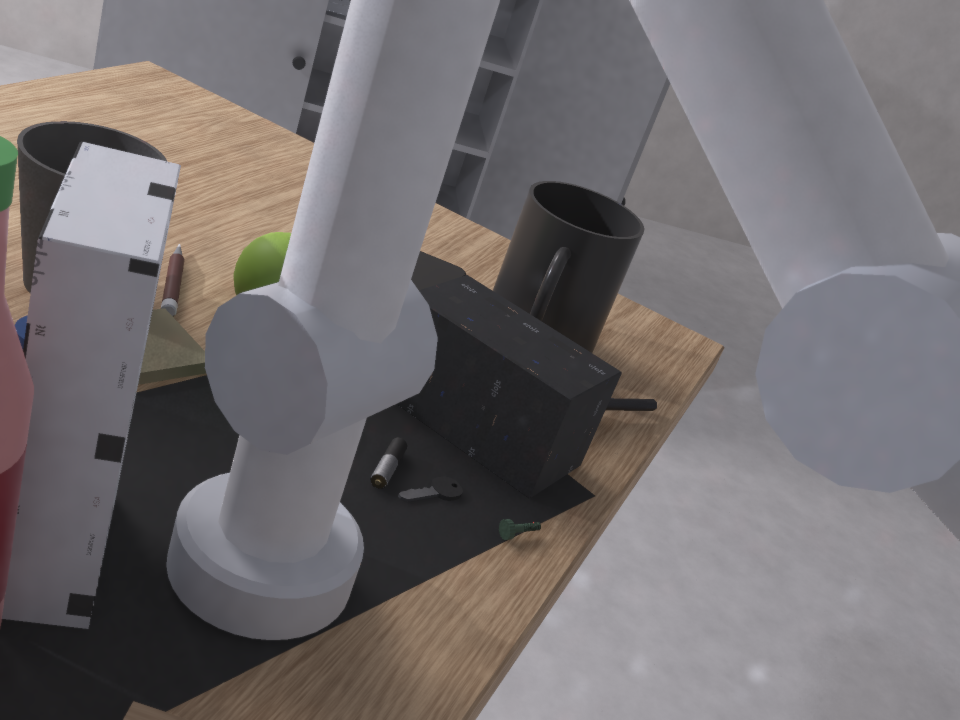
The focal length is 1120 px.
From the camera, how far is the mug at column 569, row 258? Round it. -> 0.81 metres
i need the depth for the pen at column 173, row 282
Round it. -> 0.77 metres
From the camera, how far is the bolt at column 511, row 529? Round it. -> 0.65 metres
